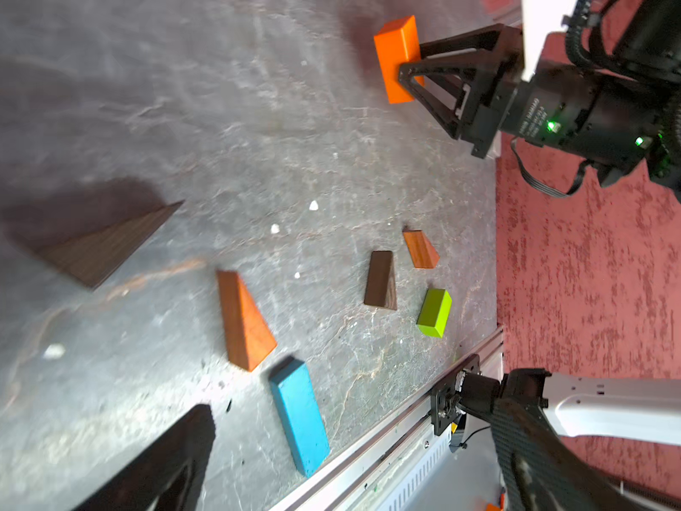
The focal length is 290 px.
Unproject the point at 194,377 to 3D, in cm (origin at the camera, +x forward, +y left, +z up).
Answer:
(19.7, 9.7, -7.6)

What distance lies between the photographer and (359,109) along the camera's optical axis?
32.0 cm

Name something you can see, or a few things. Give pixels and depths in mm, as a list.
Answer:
- brown wedge [244, 322]: 191 mm
- blue bar [300, 415]: 242 mm
- dark wedge [103, 248]: 140 mm
- short orange block [394, 58]: 262 mm
- green block [434, 313]: 407 mm

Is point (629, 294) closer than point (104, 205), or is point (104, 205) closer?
point (104, 205)

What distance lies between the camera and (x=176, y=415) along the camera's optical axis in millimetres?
189

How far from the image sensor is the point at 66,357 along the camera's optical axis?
0.153m

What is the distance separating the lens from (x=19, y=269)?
142mm

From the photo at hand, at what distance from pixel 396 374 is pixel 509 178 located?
1.965 ft

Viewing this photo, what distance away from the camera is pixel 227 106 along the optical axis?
0.699 feet

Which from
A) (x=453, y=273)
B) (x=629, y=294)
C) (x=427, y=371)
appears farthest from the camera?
(x=629, y=294)

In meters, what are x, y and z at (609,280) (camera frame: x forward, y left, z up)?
(0.593, -0.583, -0.052)

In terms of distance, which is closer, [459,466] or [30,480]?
[30,480]

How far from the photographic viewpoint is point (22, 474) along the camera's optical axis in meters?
0.142

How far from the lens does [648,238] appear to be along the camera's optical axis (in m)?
0.549

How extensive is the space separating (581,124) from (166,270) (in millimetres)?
319

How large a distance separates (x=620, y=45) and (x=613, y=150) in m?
0.068

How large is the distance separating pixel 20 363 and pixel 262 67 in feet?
0.743

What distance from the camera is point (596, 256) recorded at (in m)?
0.606
